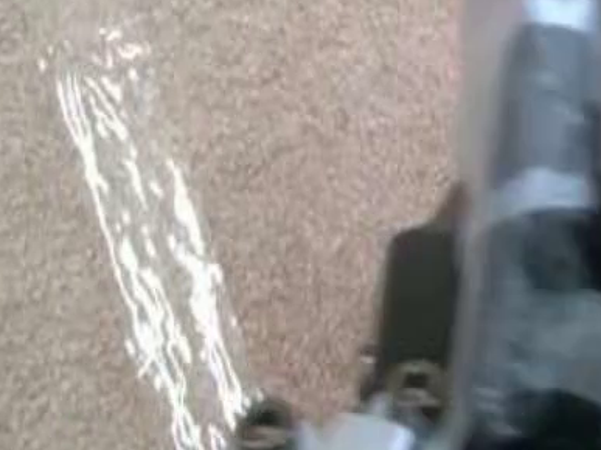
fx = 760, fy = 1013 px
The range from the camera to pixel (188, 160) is 33.5 cm.
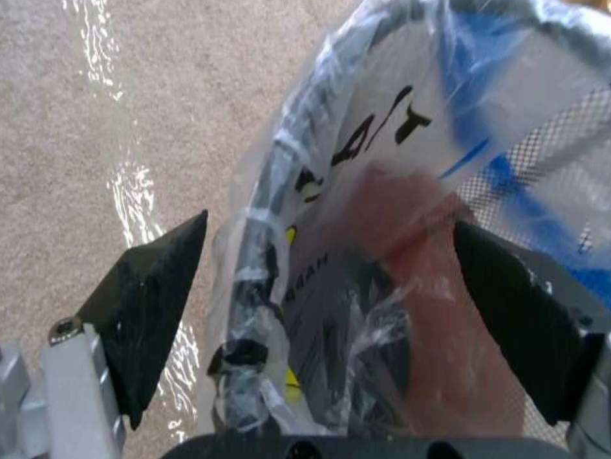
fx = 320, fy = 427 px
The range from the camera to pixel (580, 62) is 15.2 cm.
